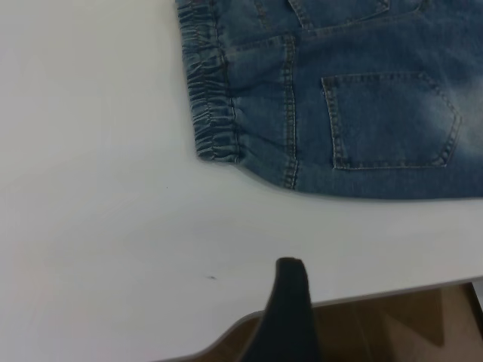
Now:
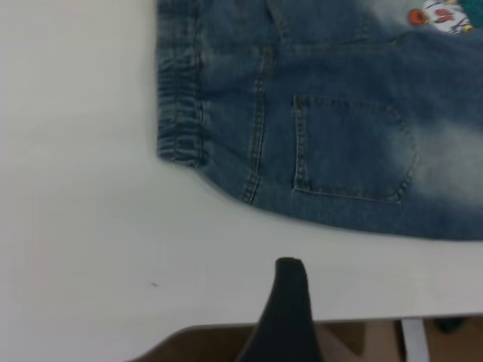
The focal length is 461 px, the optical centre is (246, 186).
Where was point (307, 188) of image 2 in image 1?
[347, 166]
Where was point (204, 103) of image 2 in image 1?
[234, 100]
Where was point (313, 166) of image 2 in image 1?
[350, 143]
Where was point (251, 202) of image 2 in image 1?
[293, 187]
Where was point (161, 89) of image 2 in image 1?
[192, 93]
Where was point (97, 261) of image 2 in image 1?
[156, 260]
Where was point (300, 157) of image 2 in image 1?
[336, 136]
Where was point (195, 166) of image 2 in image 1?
[235, 160]
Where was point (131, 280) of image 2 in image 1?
[189, 274]
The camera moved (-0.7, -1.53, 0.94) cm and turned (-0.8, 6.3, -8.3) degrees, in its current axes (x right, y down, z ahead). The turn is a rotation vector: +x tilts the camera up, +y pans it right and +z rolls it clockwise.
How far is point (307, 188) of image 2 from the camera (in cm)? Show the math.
Match in image 1: (347, 166)
Lens distortion: small
Without the rotation = (347, 166) rotated by (0.8, -6.3, 8.3) degrees = (297, 171)
Disparity in y = 171 - 188 = -17 px
Pixels from centre = 171 - 186 = -15 px
Depth = (focal length · move down - pixels from centre · move ahead) / disparity = (461 · (-1.53) - (-15) · 0.94) / (-17) = (-705.33 - (-14.1)) / (-17) = -691.23 / (-17) = 40.7 cm
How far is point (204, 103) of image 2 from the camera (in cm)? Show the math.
Match in image 1: (234, 100)
Lens distortion: small
Without the rotation = (234, 100) rotated by (0.8, -6.3, 8.3) degrees = (196, 88)
Disparity in y = 88 - 103 = -15 px
Pixels from centre = 88 - 186 = -98 px
Depth = (focal length · move down - pixels from centre · move ahead) / disparity = (461 · (-1.53) - (-98) · 0.94) / (-15) = (-705.33 - (-92.12)) / (-15) = -613.21 / (-15) = 40.9 cm
